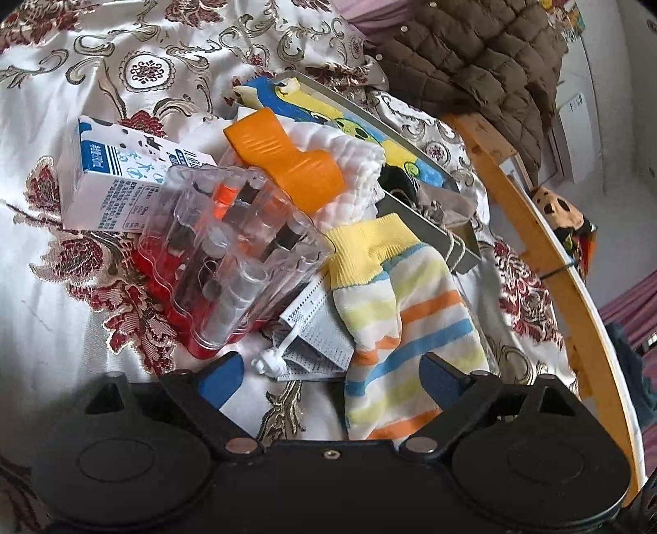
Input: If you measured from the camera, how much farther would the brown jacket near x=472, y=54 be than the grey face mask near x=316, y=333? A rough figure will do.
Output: 46 cm
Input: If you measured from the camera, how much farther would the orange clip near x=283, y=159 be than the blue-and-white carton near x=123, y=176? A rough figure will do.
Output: 7 cm
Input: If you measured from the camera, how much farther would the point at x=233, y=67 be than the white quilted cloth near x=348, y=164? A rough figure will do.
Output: 13 cm
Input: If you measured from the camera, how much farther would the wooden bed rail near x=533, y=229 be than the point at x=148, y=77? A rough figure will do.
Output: 32 cm
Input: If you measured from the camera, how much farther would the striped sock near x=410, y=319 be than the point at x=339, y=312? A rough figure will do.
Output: 3 cm
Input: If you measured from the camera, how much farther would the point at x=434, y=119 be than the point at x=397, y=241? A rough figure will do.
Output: 42 cm
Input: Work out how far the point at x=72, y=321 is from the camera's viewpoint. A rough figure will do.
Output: 8 cm
